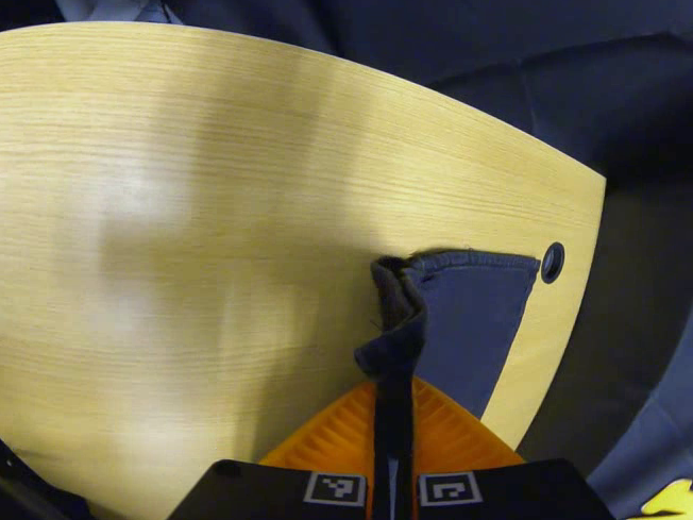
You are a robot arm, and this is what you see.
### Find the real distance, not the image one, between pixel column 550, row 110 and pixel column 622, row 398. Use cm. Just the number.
60.3

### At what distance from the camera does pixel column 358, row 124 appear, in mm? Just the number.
236

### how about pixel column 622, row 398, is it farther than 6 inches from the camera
yes

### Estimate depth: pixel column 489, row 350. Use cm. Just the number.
37.8

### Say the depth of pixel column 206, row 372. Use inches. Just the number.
9.6

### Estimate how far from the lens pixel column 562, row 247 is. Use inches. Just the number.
16.0

